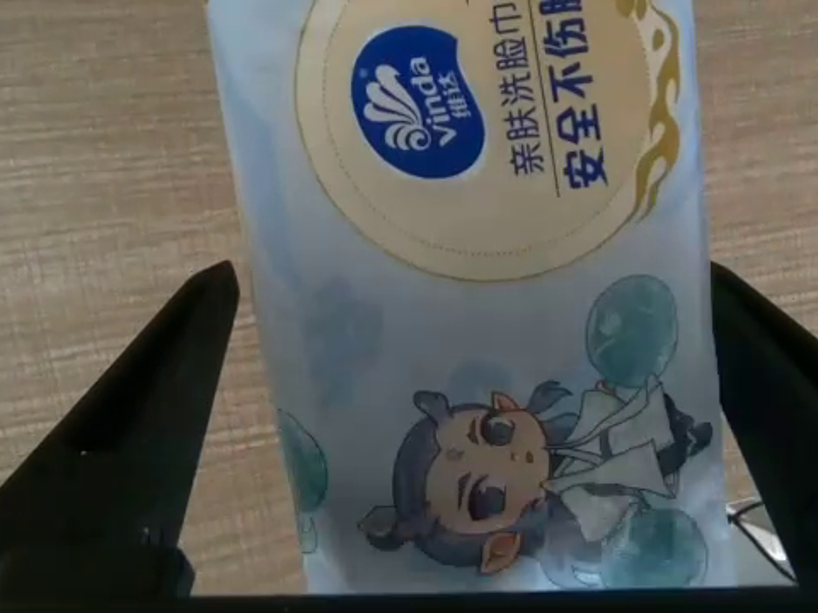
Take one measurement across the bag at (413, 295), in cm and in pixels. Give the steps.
Physical span ≈ 7.5 cm
Opposite edges: (255, 307), (707, 275)
Apparent span = sqrt((707 - 255)^2 + (307 - 275)^2) = 453 px
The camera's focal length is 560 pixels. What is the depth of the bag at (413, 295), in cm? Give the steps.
Depth = focal length * physical span / apparent span = 560 * 7.5 / 453 = 9.3 cm
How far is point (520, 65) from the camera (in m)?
0.085
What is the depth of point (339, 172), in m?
0.085
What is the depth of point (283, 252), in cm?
8.9
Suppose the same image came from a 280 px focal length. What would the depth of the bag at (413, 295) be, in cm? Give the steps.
Depth = focal length * physical span / apparent span = 280 * 7.5 / 453 = 4.6 cm
